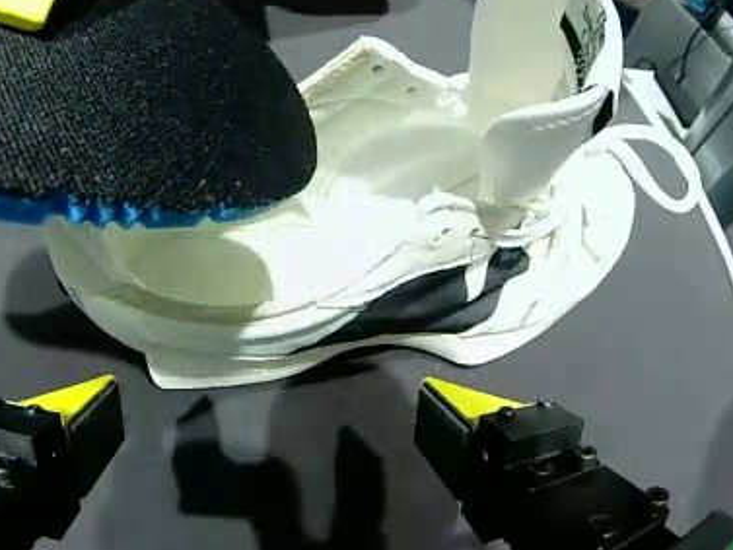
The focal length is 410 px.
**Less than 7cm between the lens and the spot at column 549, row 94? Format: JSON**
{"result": false}

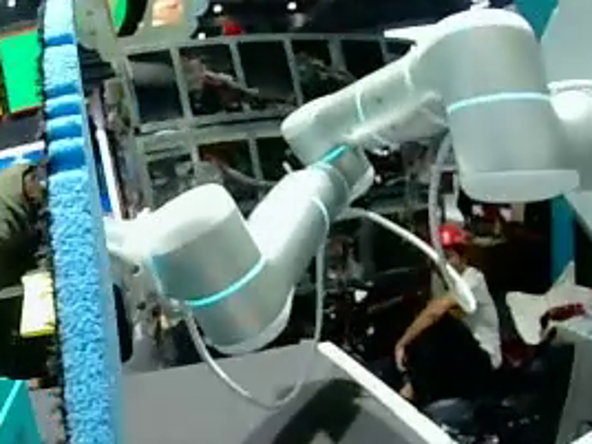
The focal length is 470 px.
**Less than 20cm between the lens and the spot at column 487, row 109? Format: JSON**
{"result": false}

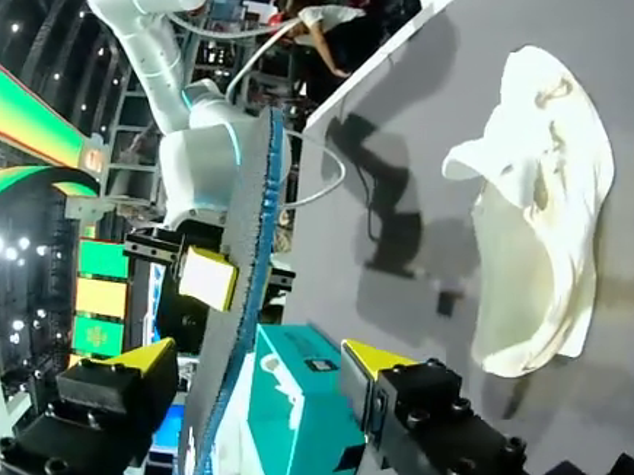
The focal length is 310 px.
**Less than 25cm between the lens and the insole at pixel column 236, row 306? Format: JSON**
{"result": true}

